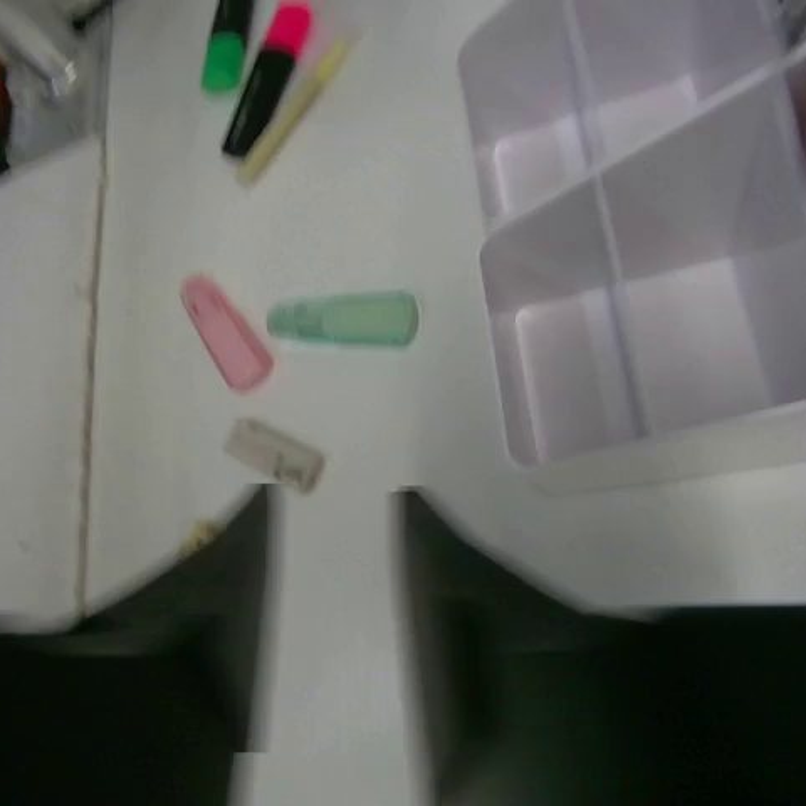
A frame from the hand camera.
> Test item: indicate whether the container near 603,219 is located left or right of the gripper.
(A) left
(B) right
B
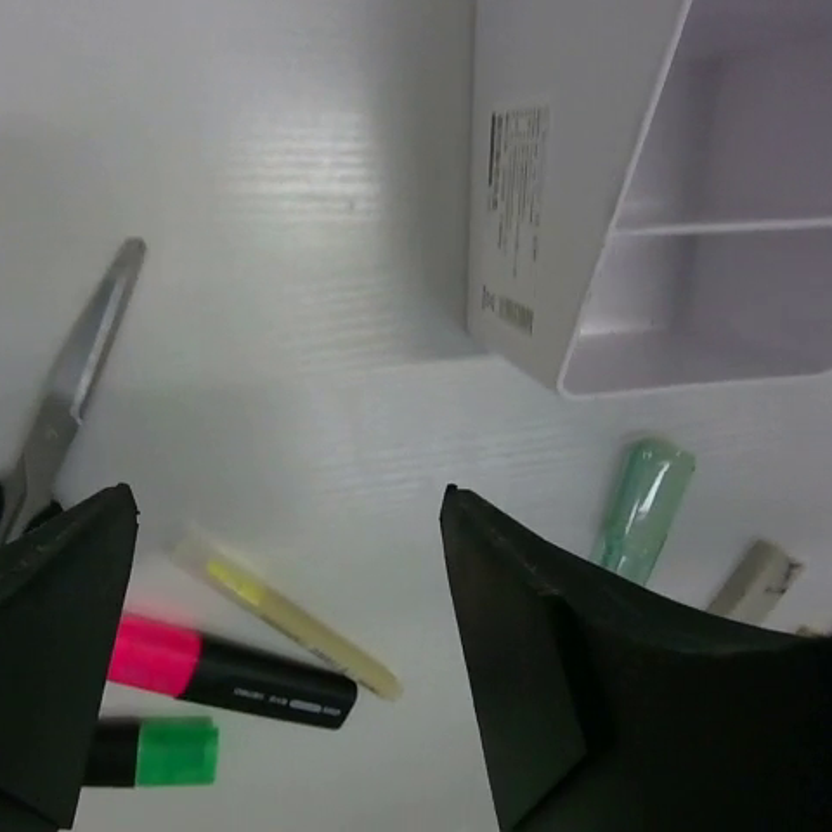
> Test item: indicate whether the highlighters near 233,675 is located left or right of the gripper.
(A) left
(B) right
A
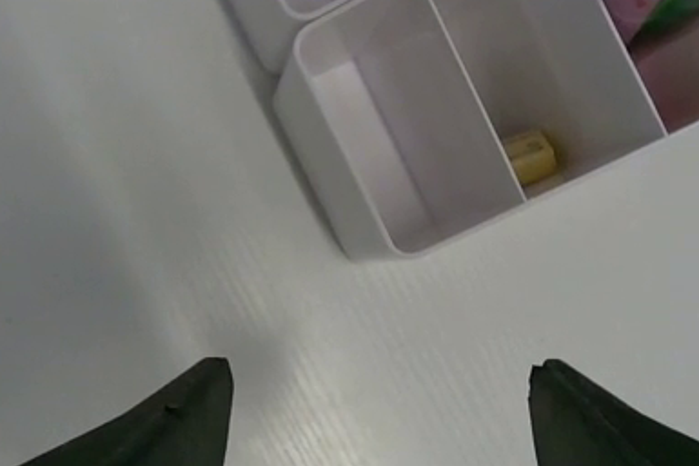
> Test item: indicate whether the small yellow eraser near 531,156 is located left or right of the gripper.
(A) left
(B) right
B
